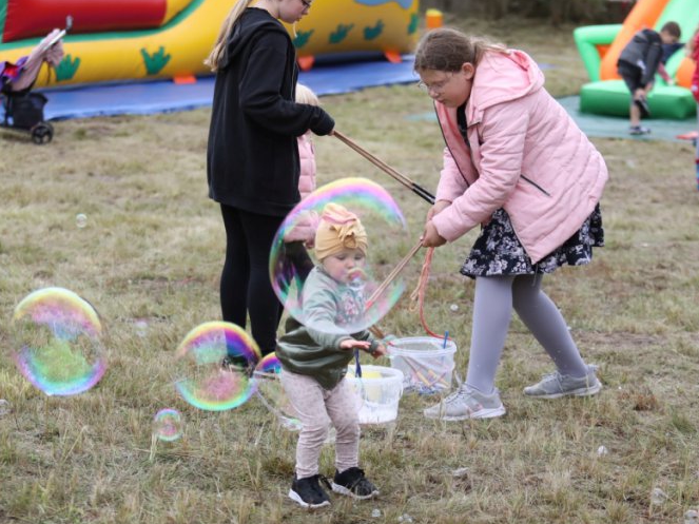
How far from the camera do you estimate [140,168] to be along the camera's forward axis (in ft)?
30.8

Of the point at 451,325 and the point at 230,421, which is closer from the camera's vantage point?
the point at 230,421

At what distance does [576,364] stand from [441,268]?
2.11 metres

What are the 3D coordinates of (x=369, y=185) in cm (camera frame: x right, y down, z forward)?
(6, -24, 395)

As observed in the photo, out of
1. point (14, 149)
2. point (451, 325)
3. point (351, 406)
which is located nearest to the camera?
point (351, 406)

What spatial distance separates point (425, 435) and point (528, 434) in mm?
360

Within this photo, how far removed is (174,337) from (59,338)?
21.8 inches

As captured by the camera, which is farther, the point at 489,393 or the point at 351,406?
the point at 489,393

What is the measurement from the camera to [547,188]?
428 centimetres

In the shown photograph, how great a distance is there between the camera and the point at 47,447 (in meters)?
4.11

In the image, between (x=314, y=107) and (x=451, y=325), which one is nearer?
(x=314, y=107)

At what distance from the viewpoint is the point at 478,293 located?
450 cm

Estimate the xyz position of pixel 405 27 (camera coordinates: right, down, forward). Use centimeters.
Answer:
(72, -300, 1598)

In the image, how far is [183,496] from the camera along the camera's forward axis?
3697 millimetres

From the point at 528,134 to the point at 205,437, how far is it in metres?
1.52

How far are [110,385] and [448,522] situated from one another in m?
1.66

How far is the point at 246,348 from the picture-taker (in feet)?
16.1

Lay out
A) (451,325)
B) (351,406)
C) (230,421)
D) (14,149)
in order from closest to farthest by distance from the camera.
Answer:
1. (351,406)
2. (230,421)
3. (451,325)
4. (14,149)

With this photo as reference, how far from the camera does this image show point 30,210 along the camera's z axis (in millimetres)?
7795

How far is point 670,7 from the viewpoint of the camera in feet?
45.1

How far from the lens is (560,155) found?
169 inches

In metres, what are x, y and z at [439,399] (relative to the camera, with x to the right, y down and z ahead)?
(0.34, 0.52, 4.70)

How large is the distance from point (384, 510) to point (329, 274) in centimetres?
73
